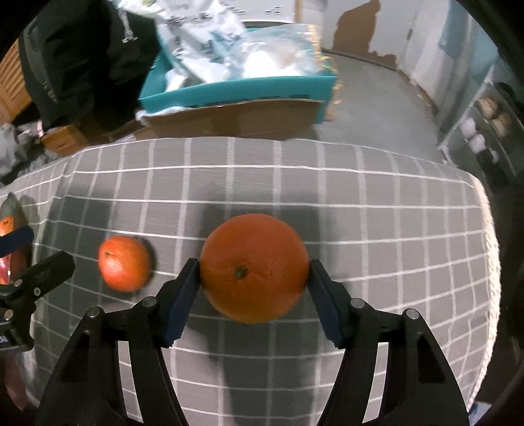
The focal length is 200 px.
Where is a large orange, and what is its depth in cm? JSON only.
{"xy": [253, 259], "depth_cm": 9.4}
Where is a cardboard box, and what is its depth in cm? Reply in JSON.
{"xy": [264, 119], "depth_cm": 35.2}
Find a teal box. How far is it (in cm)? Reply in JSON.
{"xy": [317, 87], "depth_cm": 28.9}
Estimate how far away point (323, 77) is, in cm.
26.9
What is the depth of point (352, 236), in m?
0.161
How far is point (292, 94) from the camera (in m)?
0.300
